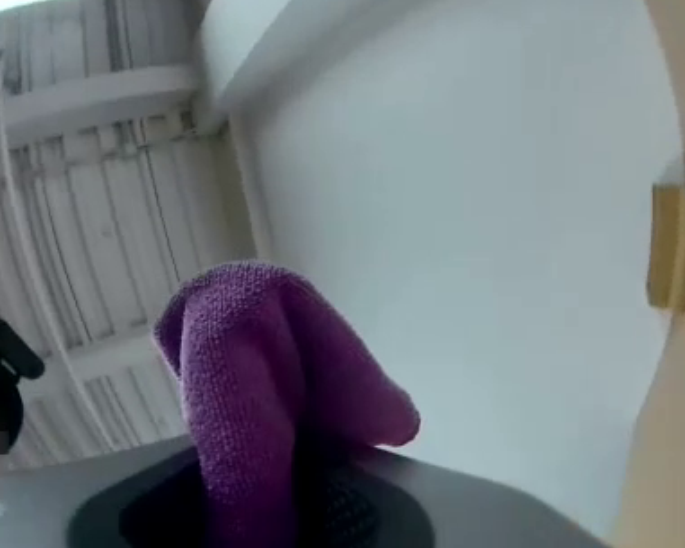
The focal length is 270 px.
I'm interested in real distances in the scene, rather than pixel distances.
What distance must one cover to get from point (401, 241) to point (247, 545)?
99.1 cm

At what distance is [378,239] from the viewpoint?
1072 mm

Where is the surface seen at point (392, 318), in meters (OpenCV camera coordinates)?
(0.207, 0.179, 1.133)

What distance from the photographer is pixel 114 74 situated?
953 mm

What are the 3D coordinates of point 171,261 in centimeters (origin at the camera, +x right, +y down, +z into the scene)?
(-111.1, -10.2, 156.1)

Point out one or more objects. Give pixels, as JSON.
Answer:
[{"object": "purple terry cloth", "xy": [263, 369]}]

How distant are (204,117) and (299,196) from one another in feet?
2.685

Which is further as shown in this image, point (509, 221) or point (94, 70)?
point (94, 70)

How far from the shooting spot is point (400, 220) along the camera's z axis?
0.979 metres

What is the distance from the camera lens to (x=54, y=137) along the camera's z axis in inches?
38.31

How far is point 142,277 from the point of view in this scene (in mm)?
1439

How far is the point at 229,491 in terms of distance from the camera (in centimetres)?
5.6

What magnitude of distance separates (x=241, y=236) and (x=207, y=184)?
0.451m

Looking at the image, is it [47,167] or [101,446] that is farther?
[101,446]

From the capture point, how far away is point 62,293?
108.5cm

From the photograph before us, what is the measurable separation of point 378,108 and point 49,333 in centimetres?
211.7

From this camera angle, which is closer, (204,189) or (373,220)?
(373,220)

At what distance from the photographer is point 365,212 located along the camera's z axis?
107.5 cm
